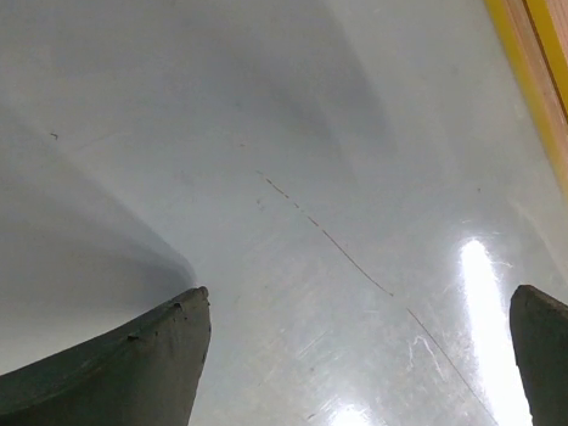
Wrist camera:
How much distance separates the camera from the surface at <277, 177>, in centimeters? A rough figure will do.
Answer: 15 cm
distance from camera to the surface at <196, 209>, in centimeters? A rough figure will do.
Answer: 15 cm
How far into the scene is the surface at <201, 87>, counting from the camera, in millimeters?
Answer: 140 mm
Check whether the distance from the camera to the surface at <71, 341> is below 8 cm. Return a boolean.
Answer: false
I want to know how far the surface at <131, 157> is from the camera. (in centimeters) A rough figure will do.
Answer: 14 cm
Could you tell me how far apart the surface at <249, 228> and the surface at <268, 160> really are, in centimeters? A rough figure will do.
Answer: 2 cm
